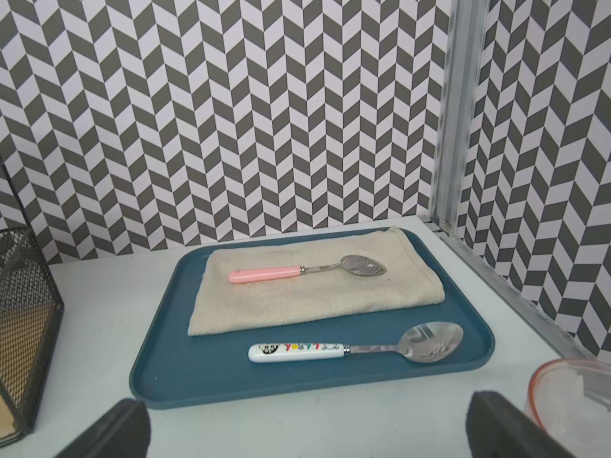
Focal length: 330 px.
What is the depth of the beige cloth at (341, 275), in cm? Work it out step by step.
True size ≈ 25.3 cm
Opposite edges: (197, 294), (426, 265)
Size in the image = √((426 - 197)² + (294 - 265)²) = 231 px
Depth = focal length · true size / size in the image = 330 · 25.3 / 231 = 36.1 cm
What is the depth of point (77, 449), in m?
0.070
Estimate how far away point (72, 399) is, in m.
0.274
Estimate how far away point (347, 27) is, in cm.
43.9
